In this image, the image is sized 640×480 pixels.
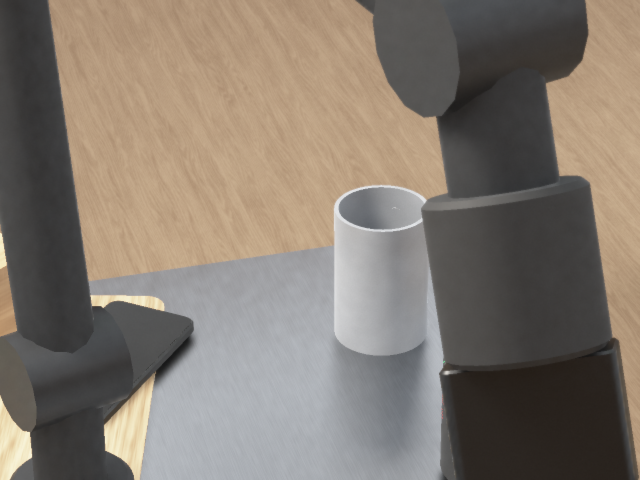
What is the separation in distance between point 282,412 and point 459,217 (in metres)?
0.65

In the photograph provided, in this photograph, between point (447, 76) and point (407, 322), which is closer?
point (447, 76)

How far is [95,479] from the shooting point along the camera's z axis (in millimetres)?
1384

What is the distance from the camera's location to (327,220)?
339.1 centimetres

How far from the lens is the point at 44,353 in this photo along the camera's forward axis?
1326mm

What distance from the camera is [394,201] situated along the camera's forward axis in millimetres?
1606

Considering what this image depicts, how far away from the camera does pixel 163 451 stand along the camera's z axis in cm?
149.3

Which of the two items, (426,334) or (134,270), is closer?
(426,334)

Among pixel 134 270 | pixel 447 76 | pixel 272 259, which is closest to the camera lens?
pixel 447 76

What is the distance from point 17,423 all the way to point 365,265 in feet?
1.04

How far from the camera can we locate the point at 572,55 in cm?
91.6

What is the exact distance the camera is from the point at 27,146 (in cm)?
127.8

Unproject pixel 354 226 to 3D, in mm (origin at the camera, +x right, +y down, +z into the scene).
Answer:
(25, -10, 1551)

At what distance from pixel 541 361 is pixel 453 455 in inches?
2.46

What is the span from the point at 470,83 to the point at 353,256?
67.9 cm

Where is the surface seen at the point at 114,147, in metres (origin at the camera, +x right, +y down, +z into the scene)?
(-0.344, -0.155, 3.610)

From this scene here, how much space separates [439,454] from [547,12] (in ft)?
2.09

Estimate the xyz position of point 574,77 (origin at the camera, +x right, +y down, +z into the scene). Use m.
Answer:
(0.453, -0.289, 3.835)

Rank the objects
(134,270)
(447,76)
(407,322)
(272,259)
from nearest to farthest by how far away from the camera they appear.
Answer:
(447,76)
(407,322)
(272,259)
(134,270)

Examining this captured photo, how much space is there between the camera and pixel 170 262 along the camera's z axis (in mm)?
3281

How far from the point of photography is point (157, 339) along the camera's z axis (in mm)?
1598

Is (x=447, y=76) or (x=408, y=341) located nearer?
(x=447, y=76)

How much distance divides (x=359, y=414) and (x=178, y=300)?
208 millimetres
